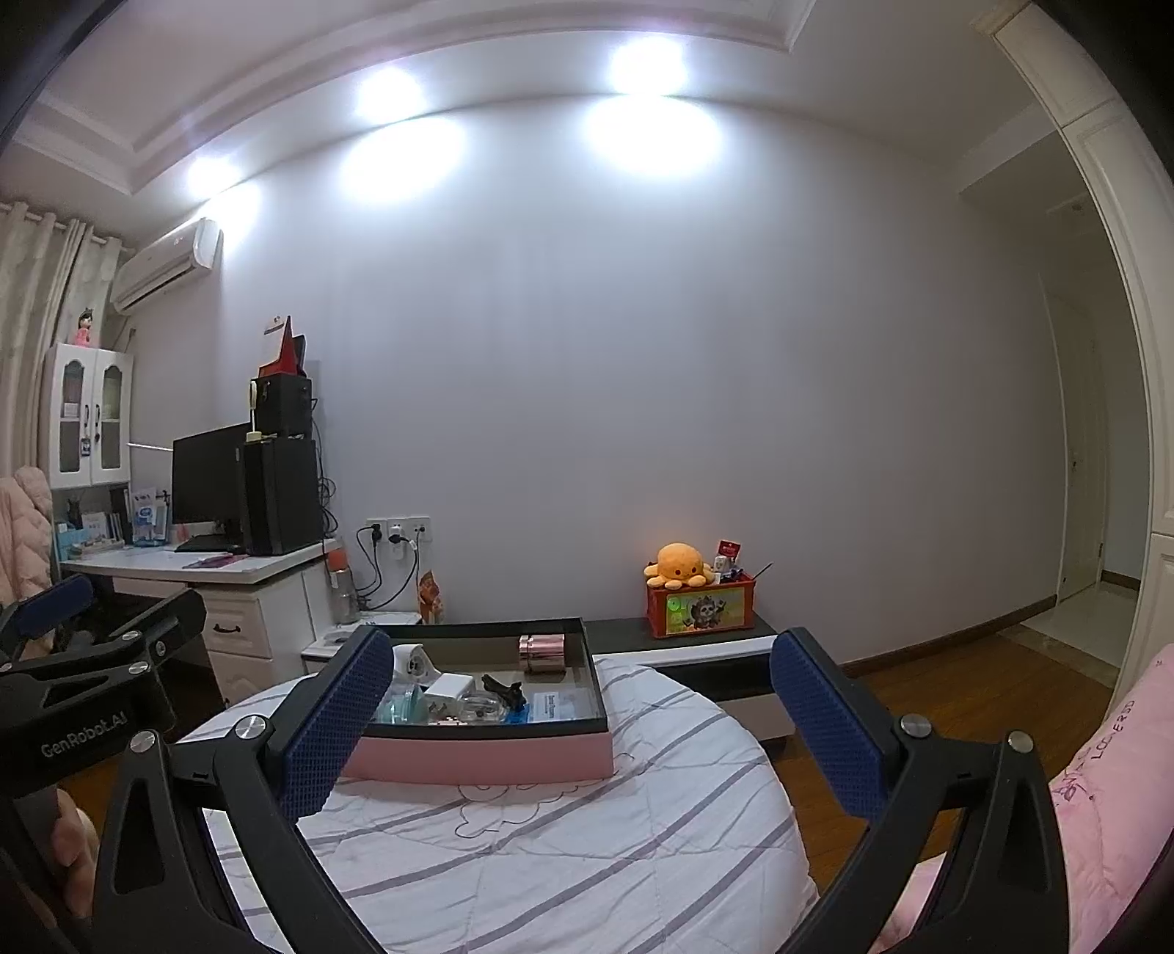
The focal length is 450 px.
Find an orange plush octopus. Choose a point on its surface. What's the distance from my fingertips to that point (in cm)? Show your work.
Where the fingertips would meet: at (582, 627), depth ≈ 12.9 cm
Orange plush octopus: at (679, 564), depth ≈ 132.2 cm
Forward = object depth - fingertip depth = 132.2 - 12.9 = 119.3 cm
Right of the fingertips ≈ 29.9 cm
Down from the fingertips ≈ 14.7 cm
Straight-line distance = √(forward² + right² + down²) = √(119.3² + 29.9² + 14.7²) = 123.9 cm
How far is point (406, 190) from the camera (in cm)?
139.4
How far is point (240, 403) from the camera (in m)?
1.46
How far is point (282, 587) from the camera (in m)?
1.12
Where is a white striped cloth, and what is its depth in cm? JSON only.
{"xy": [682, 853], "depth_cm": 21.9}
